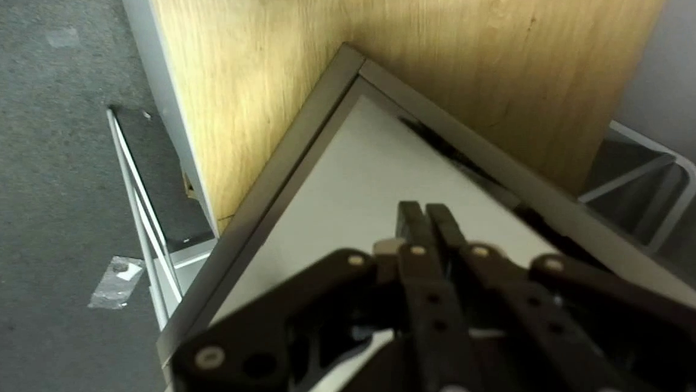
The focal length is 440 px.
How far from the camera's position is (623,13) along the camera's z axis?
22.20 inches

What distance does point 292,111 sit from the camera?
0.406m

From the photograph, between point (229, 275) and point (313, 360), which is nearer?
point (313, 360)

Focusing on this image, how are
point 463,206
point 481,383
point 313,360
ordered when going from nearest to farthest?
point 481,383
point 313,360
point 463,206

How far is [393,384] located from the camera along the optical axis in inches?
3.23

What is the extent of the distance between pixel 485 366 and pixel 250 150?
1.145ft

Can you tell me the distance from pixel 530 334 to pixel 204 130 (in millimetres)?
334

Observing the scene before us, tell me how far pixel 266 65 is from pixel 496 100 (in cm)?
29.9

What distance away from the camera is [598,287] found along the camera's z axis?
4.41 inches

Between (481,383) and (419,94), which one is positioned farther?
(419,94)

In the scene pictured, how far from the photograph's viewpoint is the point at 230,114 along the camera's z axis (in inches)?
14.78

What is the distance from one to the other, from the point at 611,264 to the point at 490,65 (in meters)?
0.330

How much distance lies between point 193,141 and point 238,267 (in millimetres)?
130

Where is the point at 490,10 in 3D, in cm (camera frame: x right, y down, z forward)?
(14.3, -18.8, 45.1)

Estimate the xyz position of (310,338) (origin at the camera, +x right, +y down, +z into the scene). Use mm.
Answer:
(-9, 33, 105)

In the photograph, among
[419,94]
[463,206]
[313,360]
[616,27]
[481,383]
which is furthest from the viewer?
[616,27]

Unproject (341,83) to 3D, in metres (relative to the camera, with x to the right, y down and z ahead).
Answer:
(-0.006, -0.096, 0.378)

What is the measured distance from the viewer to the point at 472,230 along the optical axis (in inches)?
8.79

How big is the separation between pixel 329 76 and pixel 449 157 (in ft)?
0.483

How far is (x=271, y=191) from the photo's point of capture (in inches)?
16.43

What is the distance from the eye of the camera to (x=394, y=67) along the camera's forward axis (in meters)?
0.434

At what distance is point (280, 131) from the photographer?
0.412 m

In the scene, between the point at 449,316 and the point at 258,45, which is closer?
the point at 449,316
